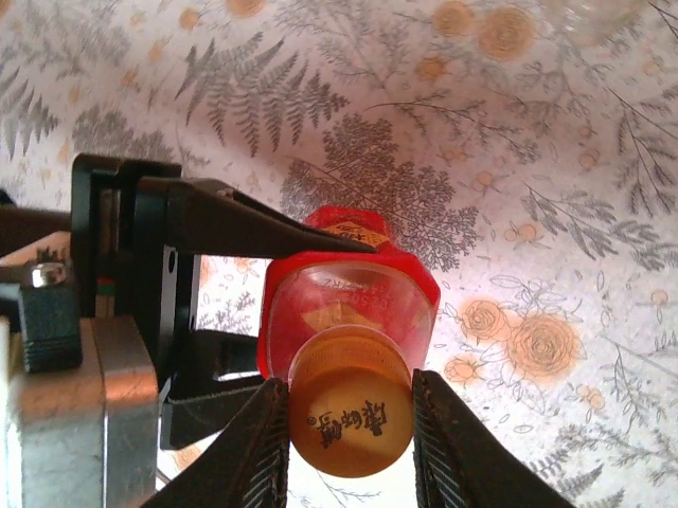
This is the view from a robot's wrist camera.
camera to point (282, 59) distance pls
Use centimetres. 33.6 cm
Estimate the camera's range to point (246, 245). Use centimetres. 13.3 cm
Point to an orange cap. (350, 418)
